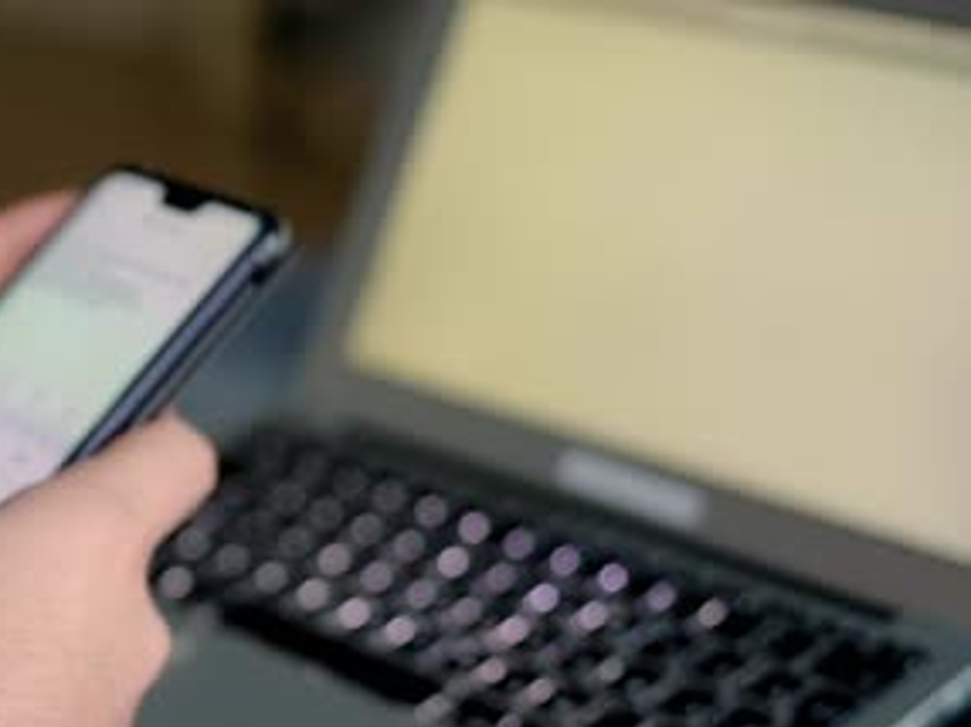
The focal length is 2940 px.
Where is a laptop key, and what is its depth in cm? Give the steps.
Position in the image: (334, 653)
Endpoints: (225, 609), (432, 694)
Size in pixels = sqrt((432 - 225)^2 + (694 - 609)^2) = 224 px
Real size ≈ 7.8 cm
Distance from the camera = focal length * real size / size in pixels = 2940 * 7.8 / 224 = 102.4 cm
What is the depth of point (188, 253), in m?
1.006
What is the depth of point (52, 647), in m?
0.856
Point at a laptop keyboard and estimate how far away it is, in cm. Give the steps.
Position in the image: (527, 623)
Endpoints: (195, 521), (853, 711)
Size in pixels = sqrt((853 - 195)^2 + (711 - 521)^2) = 685 px
Real size ≈ 24.1 cm
Distance from the camera = focal length * real size / size in pixels = 2940 * 24.1 / 685 = 103.4 cm
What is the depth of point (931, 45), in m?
1.036
